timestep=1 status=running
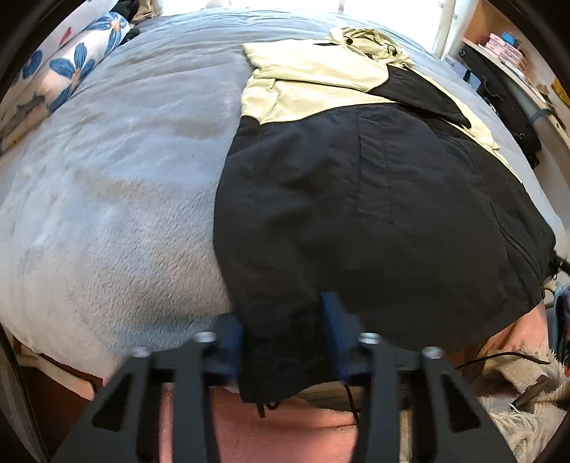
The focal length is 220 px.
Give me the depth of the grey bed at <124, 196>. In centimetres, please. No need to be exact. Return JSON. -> {"value_cm": 13}
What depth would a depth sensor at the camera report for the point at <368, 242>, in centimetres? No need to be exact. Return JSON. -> {"value_cm": 12}
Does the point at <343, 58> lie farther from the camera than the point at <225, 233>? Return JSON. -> {"value": true}
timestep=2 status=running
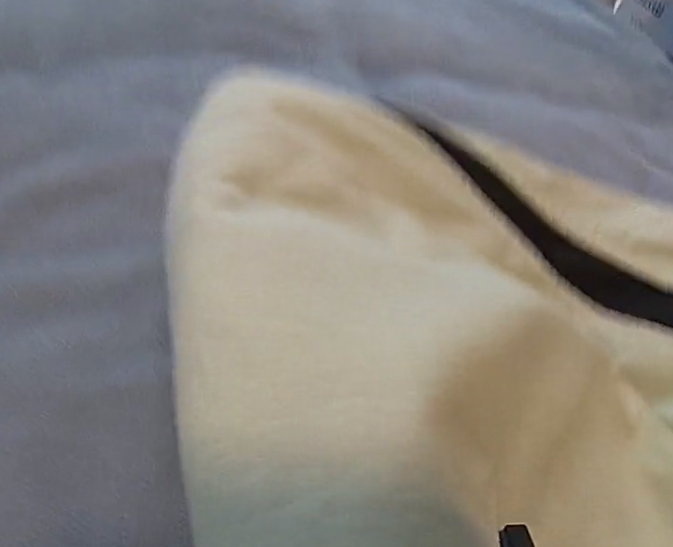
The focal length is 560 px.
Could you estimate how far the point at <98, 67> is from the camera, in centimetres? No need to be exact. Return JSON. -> {"value_cm": 34}
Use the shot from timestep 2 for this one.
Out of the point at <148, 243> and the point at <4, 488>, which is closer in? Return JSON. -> {"value": "point at <4, 488>"}
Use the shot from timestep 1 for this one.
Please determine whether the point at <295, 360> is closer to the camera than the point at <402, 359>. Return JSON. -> {"value": false}
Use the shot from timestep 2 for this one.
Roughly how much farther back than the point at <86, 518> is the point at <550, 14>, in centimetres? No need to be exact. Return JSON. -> {"value_cm": 42}
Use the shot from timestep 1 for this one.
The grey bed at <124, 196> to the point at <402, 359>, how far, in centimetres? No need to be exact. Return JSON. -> {"value_cm": 19}
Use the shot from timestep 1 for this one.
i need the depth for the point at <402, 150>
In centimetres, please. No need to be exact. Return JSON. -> {"value_cm": 17}
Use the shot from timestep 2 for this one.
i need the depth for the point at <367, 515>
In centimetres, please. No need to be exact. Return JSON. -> {"value_cm": 9}
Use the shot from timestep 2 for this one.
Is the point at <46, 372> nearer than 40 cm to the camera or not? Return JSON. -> {"value": true}
